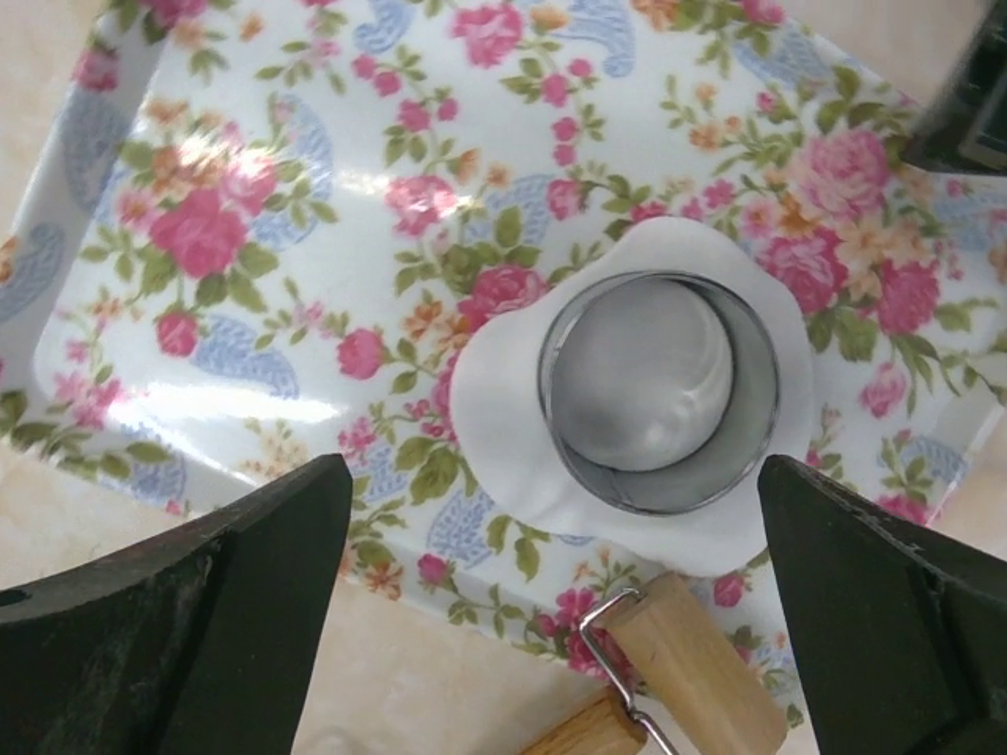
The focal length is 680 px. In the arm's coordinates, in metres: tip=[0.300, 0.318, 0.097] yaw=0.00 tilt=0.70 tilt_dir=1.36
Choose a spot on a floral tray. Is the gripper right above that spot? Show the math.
Floral tray: at (339, 172)
Spot straight below the gripper: (518, 404)
Error right in the picture ≈ -0.053 m
Error up in the picture ≈ 0.071 m
Picture right, in the arm's axes = (cos(yaw), sin(yaw)) = (cos(0.00), sin(0.00)) = (1.000, 0.000)
Picture up, in the arm's axes = (-sin(yaw), cos(yaw)) = (0.000, 1.000)
Move = error right × picture right + error up × picture up = -0.053 × (1.000, 0.000) + 0.071 × (0.000, 1.000) = (-0.053, 0.071) m
New position = tip + move = (0.300, 0.318) + (-0.053, 0.071) = (0.247, 0.389) m
Distance to move = √((-0.053)² + 0.071²) = 0.089 m
Lined up (within 0.02 m)? 0.089 ≥ 0.02, so no
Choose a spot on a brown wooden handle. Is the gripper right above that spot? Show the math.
Brown wooden handle: at (682, 653)
Spot straight below the gripper: (518, 404)
Error right in the picture ≈ 0.048 m
Error up in the picture ≈ -0.076 m
Picture right, in the arm's axes = (cos(yaw), sin(yaw)) = (cos(0.00), sin(0.00)) = (1.000, 0.000)
Picture up, in the arm's axes = (-sin(yaw), cos(yaw)) = (0.000, 1.000)
Move = error right × picture right + error up × picture up = 0.048 × (1.000, 0.000) + (-0.076) × (0.000, 1.000) = (0.048, -0.076) m
New position = tip + move = (0.300, 0.318) + (0.048, -0.076) = (0.348, 0.242) m
Distance to move = √(0.048² + (-0.076)²) = 0.090 m
Lined up (within 0.02 m)? 0.090 ≥ 0.02, so no
